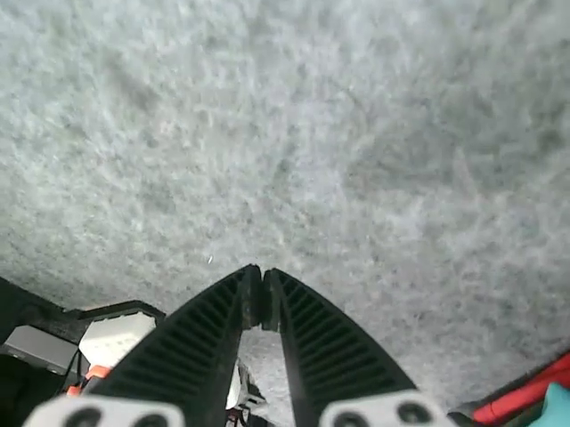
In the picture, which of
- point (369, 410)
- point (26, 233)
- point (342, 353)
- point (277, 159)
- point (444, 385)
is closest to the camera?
point (369, 410)

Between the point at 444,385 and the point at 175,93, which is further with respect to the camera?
the point at 444,385

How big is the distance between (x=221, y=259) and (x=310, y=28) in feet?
0.38

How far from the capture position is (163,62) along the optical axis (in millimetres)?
128

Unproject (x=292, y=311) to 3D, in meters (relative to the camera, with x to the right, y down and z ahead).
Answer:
(0.000, 0.027, 0.109)

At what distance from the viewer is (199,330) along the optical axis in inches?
3.91

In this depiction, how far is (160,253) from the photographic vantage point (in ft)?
0.65

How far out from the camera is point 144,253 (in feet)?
0.66

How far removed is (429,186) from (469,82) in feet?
0.13

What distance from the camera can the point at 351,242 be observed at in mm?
168

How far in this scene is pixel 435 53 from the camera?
0.11 meters

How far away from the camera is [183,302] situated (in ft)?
0.74

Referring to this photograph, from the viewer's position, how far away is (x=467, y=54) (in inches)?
4.31

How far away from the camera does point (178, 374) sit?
0.09 metres

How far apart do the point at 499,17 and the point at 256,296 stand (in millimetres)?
102

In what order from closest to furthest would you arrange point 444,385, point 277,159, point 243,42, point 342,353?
point 342,353 < point 243,42 < point 277,159 < point 444,385

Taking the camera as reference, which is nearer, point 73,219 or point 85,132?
point 85,132

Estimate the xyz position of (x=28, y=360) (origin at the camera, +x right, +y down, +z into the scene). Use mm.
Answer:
(-281, 156, 426)

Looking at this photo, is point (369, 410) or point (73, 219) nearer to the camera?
point (369, 410)

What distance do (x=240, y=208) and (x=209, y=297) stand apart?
60 millimetres

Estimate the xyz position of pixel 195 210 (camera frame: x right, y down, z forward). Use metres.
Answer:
(-0.042, -0.002, 0.172)

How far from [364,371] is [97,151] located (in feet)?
0.43

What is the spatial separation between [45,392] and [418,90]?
486 millimetres
